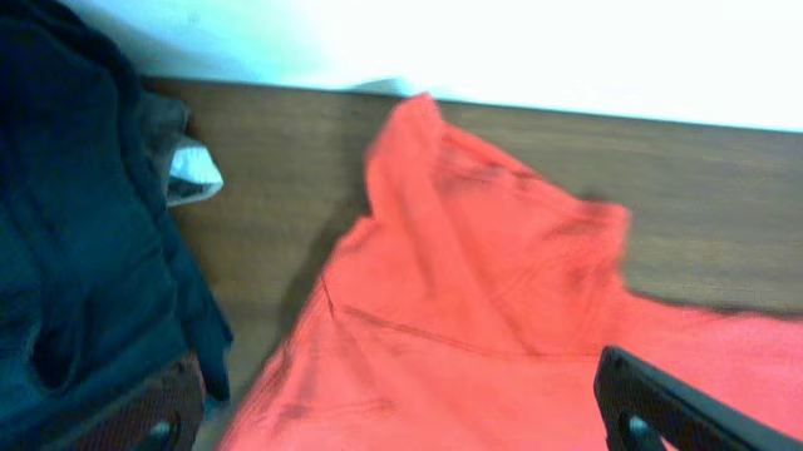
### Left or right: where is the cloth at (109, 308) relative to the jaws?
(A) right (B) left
(B) left

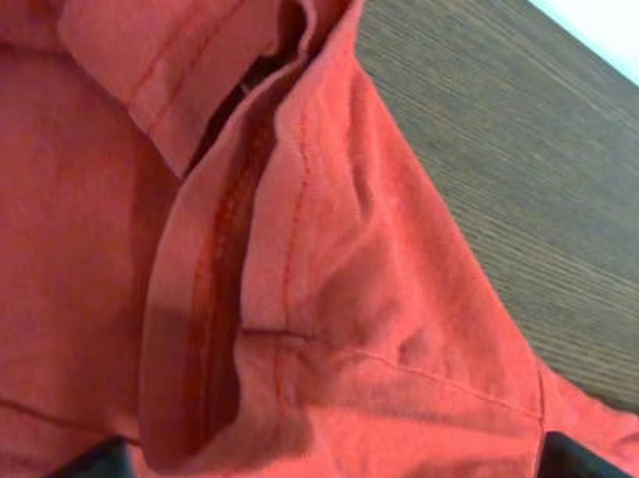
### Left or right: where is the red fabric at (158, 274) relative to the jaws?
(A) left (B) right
(A) left

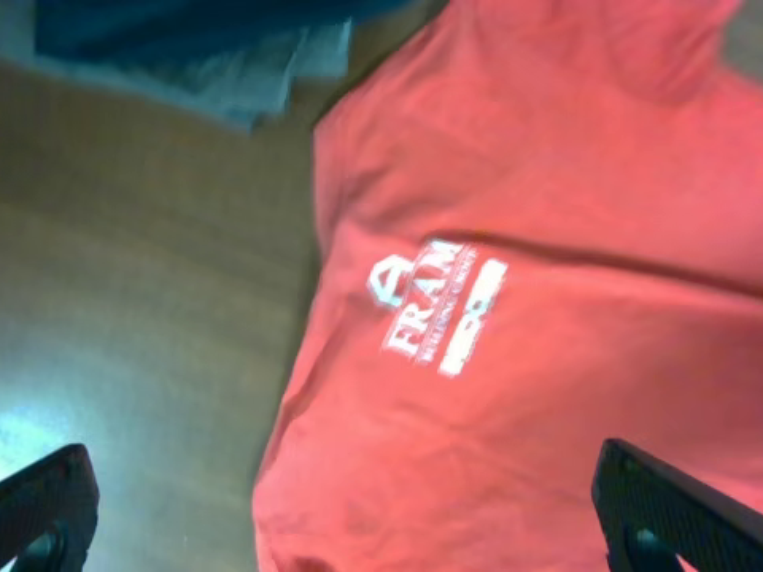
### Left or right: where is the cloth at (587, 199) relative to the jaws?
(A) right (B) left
(A) right

